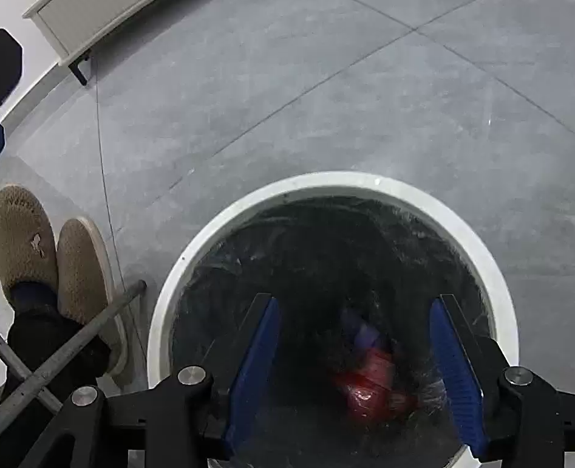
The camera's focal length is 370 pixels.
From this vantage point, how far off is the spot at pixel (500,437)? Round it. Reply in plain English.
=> The range from the camera to the spot at pixel (500,437) is 2in.
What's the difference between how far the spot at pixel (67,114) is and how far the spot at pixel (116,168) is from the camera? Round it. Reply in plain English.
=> With the spot at pixel (116,168) set to zero depth, the spot at pixel (67,114) sits at 13in.
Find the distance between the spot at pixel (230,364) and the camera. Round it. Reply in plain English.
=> The spot at pixel (230,364) sits 3in from the camera.
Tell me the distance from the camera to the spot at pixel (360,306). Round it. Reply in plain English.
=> Relative to the camera, the spot at pixel (360,306) sits at a depth of 15in.
